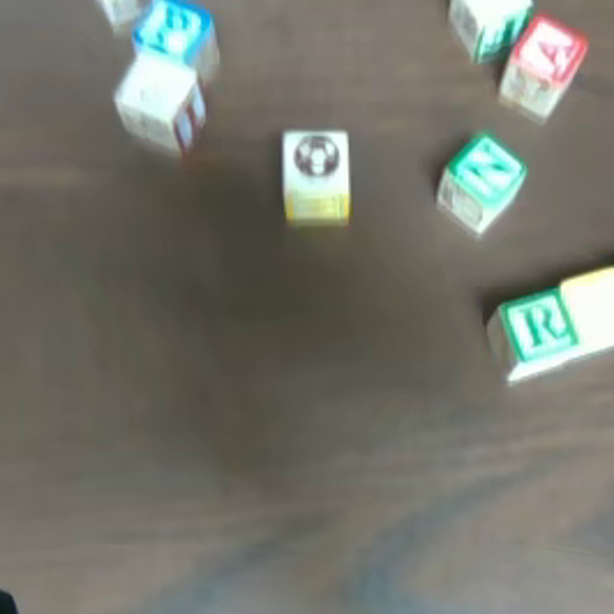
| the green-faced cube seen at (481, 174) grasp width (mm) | 38 |
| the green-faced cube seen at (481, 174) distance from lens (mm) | 345 |
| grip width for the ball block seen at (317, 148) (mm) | 30 |
